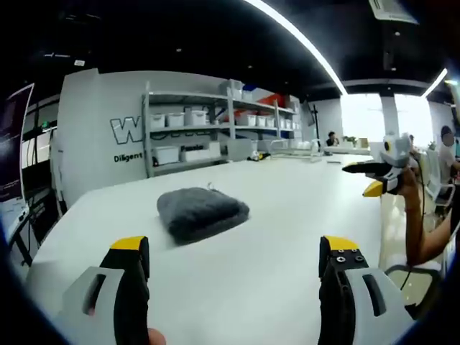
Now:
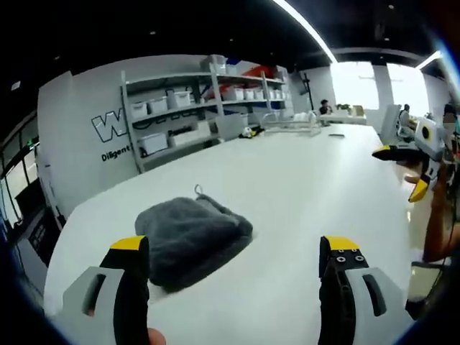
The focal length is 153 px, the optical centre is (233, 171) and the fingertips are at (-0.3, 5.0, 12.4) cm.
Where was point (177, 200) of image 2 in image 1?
[194, 188]
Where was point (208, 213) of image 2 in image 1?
[218, 196]
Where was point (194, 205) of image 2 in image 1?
[207, 192]
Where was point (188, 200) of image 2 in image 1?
[203, 189]
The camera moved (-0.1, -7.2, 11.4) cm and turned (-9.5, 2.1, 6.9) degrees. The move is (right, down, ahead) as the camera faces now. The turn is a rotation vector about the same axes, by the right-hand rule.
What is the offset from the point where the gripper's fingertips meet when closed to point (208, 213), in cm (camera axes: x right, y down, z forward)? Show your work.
Same point in image 1: (218, 196)
Lens distortion: small
Corrected for the turn = (218, 196) rotated by (9.5, -2.1, -6.9) degrees = (214, 172)
Shift in y = 172 - 213 = -41 px
Pixels from centre = 172 - 171 = 1 px
Depth = (focal length * move down - pixels from centre * move ahead) / shift = (153 * (-7.2) - 1 * 11.4) / (-41) = (-1101.6 - 11.4) / (-41) = -1113 / (-41) = 27.1 cm
Right of the camera: about -4.6 cm
Down from the camera: about 7.7 cm
Offset = (right, down, depth) - fingertips = (-4.6, 7.7, 27.1) - (-0.3, 5.0, 12.4) = (-4.3, 2.7, 14.7) cm
Between the fingers? no
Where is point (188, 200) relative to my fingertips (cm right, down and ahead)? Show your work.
Same point in image 1: (203, 189)
Lens distortion: small
Corrected for the turn = (203, 189) rotated by (9.5, -2.1, -6.9) degrees = (198, 167)
Shift in y = 167 - 200 = -33 px
Pixels from centre = 167 - 171 = -4 px
Depth = (focal length * move down - pixels from centre * move ahead) / shift = (153 * (-7.2) - (-4) * 11.4) / (-33) = (-1101.6 - (-45.6)) / (-33) = -1056 / (-33) = 32.0 cm
Right of the camera: about -9.8 cm
Down from the camera: about 6.3 cm
Offset = (right, down, depth) - fingertips = (-9.8, 6.3, 32.0) - (-0.3, 5.0, 12.4) = (-9.5, 1.3, 19.6) cm
Between the fingers? no
